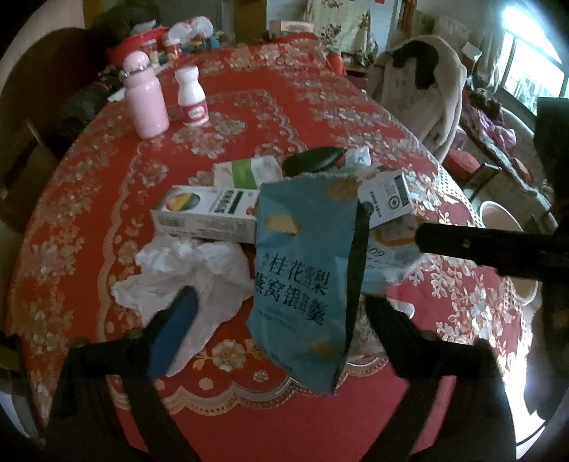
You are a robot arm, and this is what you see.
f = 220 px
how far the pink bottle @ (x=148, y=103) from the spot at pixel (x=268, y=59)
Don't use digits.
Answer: fifty-two centimetres
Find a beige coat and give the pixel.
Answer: (x=423, y=89)
